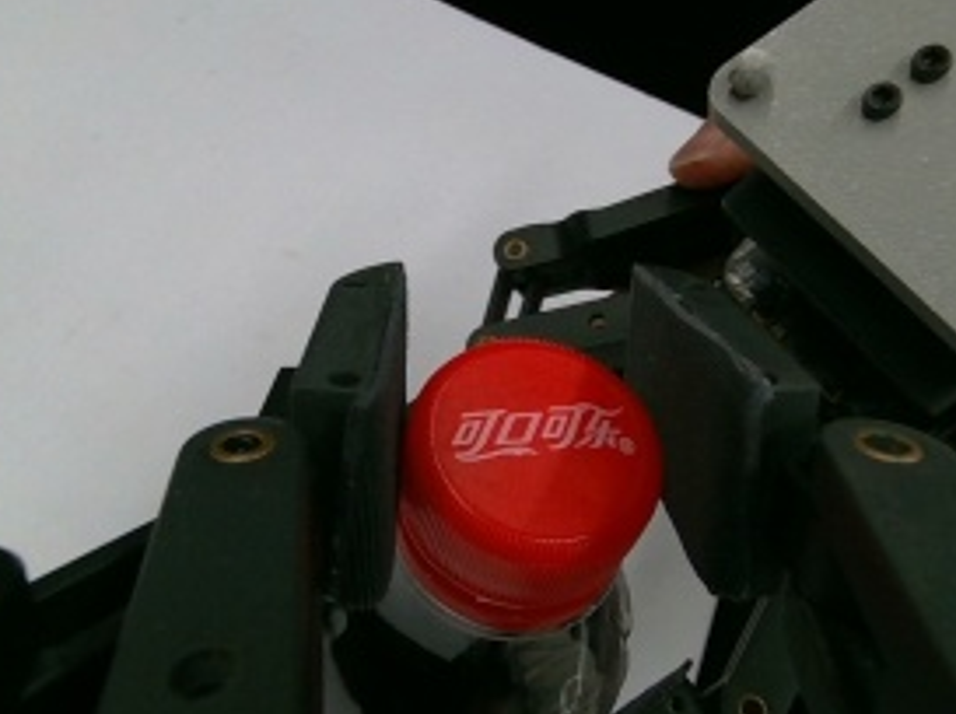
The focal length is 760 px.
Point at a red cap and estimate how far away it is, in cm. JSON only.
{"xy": [530, 470], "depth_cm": 8.7}
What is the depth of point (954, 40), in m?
0.101
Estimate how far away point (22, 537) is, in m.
0.252
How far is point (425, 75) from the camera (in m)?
0.457
